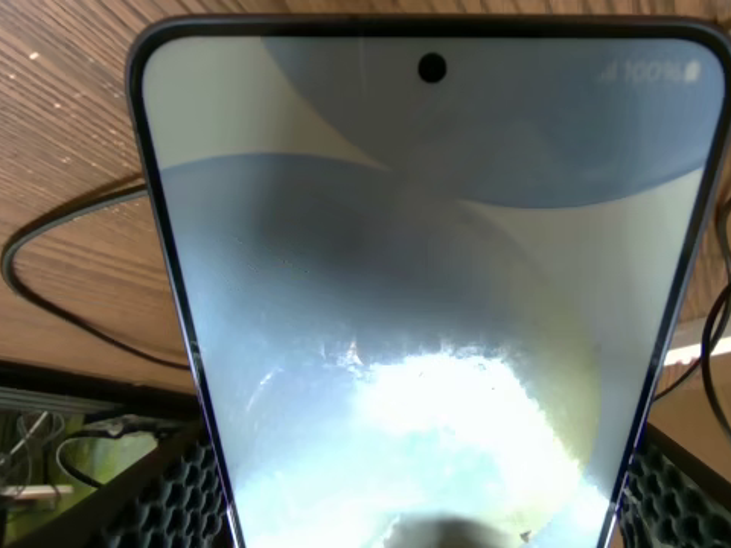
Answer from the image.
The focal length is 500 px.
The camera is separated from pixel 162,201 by 7 cm.
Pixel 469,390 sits 8 cm from the camera.
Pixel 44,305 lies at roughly 30 cm from the camera.
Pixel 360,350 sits 8 cm from the camera.
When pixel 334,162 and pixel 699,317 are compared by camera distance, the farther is pixel 699,317.
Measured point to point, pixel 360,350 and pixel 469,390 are 2 cm apart.
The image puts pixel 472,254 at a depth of 7 cm.
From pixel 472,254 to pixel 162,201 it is 4 cm.
